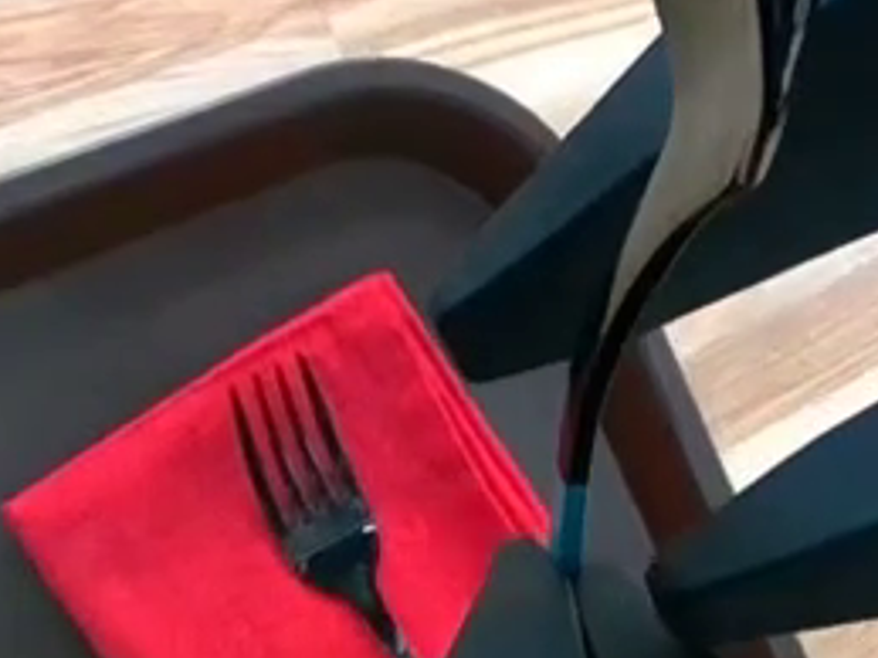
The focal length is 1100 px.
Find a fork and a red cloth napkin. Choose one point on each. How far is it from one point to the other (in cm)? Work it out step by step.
Fork: pixel (316, 507), depth ≈ 28.6 cm
Red cloth napkin: pixel (238, 652), depth ≈ 27.7 cm
Offset across the image ≈ 4.1 cm
Depth offset = 28.6 − 27.7 = 0.9 cm
Distance = √(offset across the image² + depth offset²) = √(4.1² + 0.9²) = 4.2 cm
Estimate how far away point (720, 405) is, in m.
0.341
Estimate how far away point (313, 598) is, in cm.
28.5
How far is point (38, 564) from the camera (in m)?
0.262
